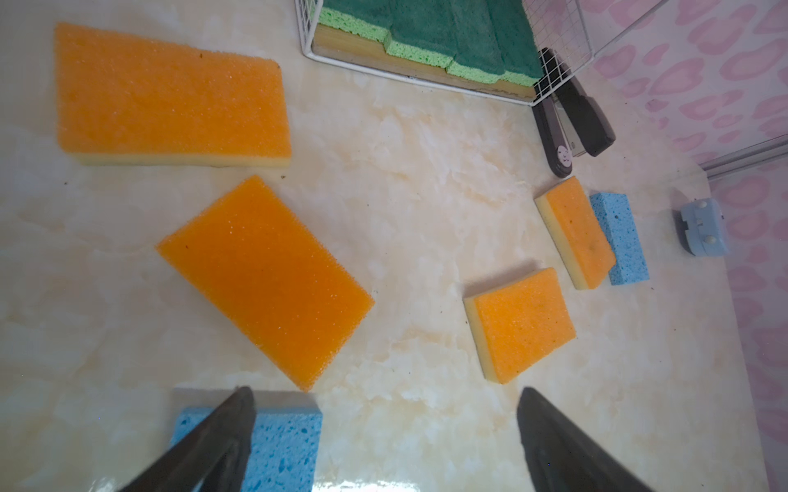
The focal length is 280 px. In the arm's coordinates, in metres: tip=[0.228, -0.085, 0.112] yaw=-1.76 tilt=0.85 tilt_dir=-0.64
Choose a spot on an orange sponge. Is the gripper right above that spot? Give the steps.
Orange sponge: at (244, 251)
Where the gripper would land: (316, 371)
Gap right in the picture ≈ -0.048 m
Gap up in the picture ≈ 0.064 m
Picture right, in the arm's axes = (cos(yaw), sin(yaw)) = (cos(-1.76), sin(-1.76)) = (-0.188, -0.982)
Picture up, in the arm's axes = (-sin(yaw), cos(yaw)) = (0.982, -0.188)
Move = gap right * picture right + gap up * picture up = -0.048 * (-0.188, -0.982) + 0.064 * (0.982, -0.188) = (0.072, 0.035) m
Target = tip + move = (0.228, -0.085) + (0.072, 0.035) = (0.300, -0.050) m
Distance to move = sqrt(0.072^2 + 0.035^2) = 0.080 m
Lined up (within 0.02 m)? 0.080 >= 0.02, so no
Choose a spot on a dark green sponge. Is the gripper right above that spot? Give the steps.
Dark green sponge: at (422, 38)
Where the gripper would land: (316, 371)
Gap right in the picture ≈ 0.074 m
Gap up in the picture ≈ 0.262 m
Picture right, in the arm's axes = (cos(yaw), sin(yaw)) = (cos(-1.76), sin(-1.76)) = (-0.188, -0.982)
Picture up, in the arm's axes = (-sin(yaw), cos(yaw)) = (0.982, -0.188)
Move = gap right * picture right + gap up * picture up = 0.074 * (-0.188, -0.982) + 0.262 * (0.982, -0.188) = (0.243, -0.122) m
Target = tip + move = (0.228, -0.085) + (0.243, -0.122) = (0.471, -0.207) m
Distance to move = sqrt(0.243^2 + (-0.122)^2) = 0.272 m
Lined up (within 0.02 m)? 0.272 >= 0.02, so no
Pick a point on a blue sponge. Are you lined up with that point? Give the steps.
Blue sponge: at (608, 203)
Where the gripper would land: (316, 371)
Gap right in the picture ≈ 0.393 m
Gap up in the picture ≈ 0.177 m
Picture right, in the arm's axes = (cos(yaw), sin(yaw)) = (cos(-1.76), sin(-1.76)) = (-0.188, -0.982)
Picture up, in the arm's axes = (-sin(yaw), cos(yaw)) = (0.982, -0.188)
Move = gap right * picture right + gap up * picture up = 0.393 * (-0.188, -0.982) + 0.177 * (0.982, -0.188) = (0.100, -0.419) m
Target = tip + move = (0.228, -0.085) + (0.100, -0.419) = (0.328, -0.504) m
Distance to move = sqrt(0.100^2 + (-0.419)^2) = 0.431 m
Lined up (within 0.02 m)? 0.431 >= 0.02, so no
